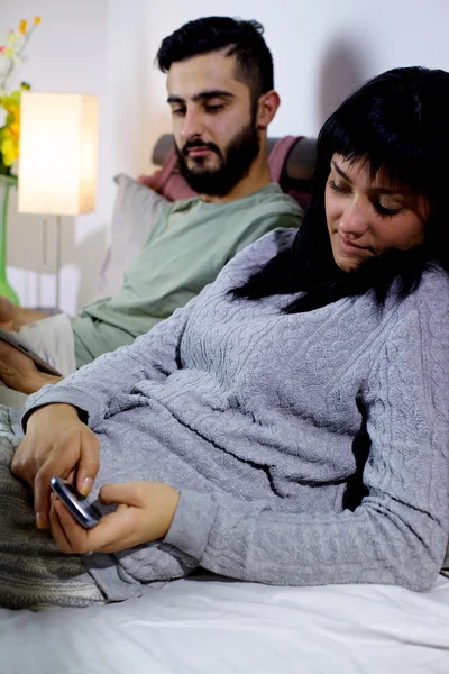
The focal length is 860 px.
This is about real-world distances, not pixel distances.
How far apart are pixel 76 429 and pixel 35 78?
3.04 metres

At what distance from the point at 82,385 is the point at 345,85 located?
3.54 ft

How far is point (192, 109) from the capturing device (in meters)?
2.00

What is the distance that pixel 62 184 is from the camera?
111 inches

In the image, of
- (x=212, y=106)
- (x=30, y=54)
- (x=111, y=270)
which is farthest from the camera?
(x=30, y=54)

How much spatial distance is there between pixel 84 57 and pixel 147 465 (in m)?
3.02

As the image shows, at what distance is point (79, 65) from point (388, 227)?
302 cm

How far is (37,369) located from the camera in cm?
167

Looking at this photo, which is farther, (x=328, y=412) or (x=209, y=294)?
(x=209, y=294)

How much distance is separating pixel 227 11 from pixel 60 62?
1.35 meters

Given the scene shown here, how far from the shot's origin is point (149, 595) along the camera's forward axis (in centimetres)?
97

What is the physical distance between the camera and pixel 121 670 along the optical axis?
0.82 metres

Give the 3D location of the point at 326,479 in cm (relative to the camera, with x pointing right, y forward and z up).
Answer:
(12, 105, -17)

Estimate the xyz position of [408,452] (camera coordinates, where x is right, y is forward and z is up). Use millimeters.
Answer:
(192, 904, -120)

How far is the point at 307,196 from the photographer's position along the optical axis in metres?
1.99

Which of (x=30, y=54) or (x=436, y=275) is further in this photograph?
(x=30, y=54)

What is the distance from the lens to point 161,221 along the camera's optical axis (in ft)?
7.29

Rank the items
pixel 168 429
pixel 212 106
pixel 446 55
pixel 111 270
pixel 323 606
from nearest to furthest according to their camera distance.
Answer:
pixel 323 606, pixel 168 429, pixel 446 55, pixel 212 106, pixel 111 270

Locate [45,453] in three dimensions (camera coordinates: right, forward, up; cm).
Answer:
(-21, 100, -13)

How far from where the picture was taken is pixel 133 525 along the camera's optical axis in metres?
0.88

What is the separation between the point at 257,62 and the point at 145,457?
1.24 metres

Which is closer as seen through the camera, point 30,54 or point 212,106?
point 212,106

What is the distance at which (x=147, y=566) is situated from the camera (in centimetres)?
95
